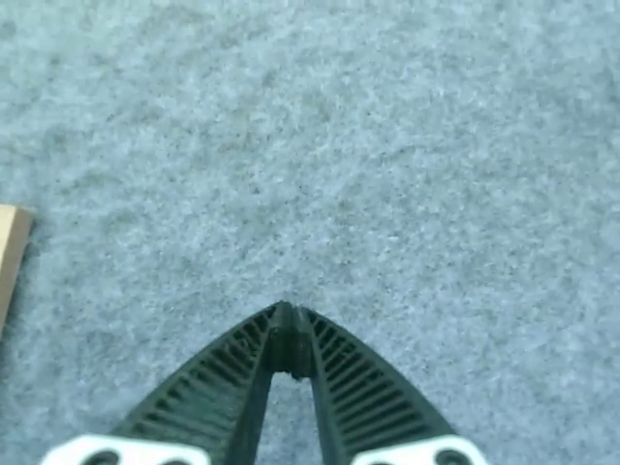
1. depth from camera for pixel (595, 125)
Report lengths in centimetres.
15.7
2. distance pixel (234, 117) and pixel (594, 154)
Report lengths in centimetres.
12.8
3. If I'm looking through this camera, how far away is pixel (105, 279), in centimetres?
14.5
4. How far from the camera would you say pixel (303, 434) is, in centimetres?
13.5
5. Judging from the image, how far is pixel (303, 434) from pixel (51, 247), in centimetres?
10.3
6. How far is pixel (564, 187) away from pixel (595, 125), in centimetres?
2.7
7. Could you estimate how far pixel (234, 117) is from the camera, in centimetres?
15.8
